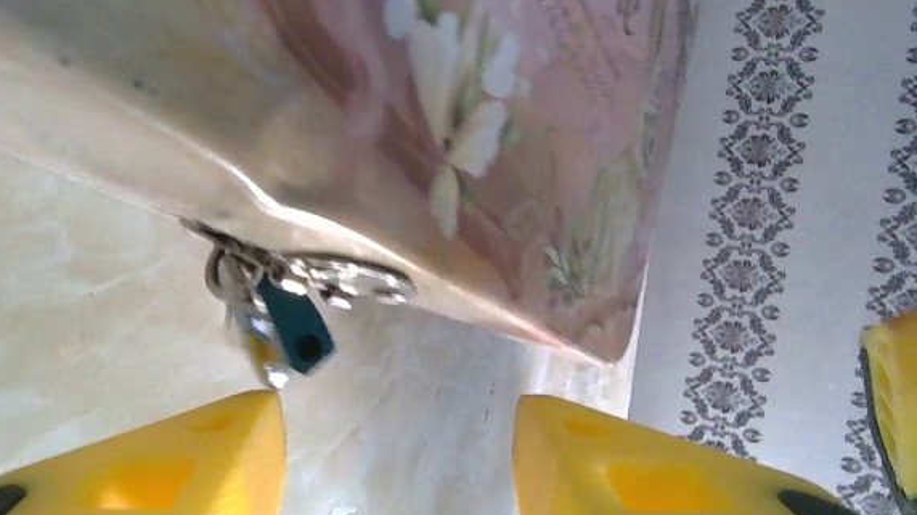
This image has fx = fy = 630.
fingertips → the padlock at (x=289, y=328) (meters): 0.024
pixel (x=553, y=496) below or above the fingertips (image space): below
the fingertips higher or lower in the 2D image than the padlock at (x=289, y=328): lower
